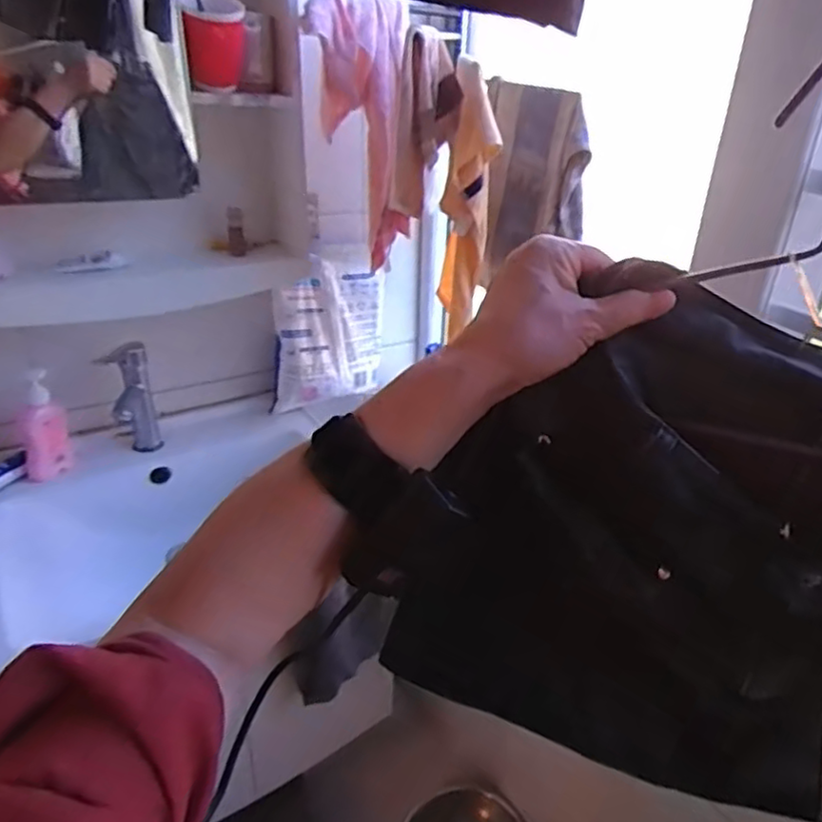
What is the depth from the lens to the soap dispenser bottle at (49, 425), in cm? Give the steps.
Edge pixels: (36, 368), (51, 479)
Real span across the view ≈ 17.8 cm
Apparent span = sqrt((51 - 36)^2 + (479 - 368)^2) = 112 px
Focal length ≈ 660 px
Distance = focal length * real span / apparent span = 660 * 17.8 / 112 = 104.9 cm
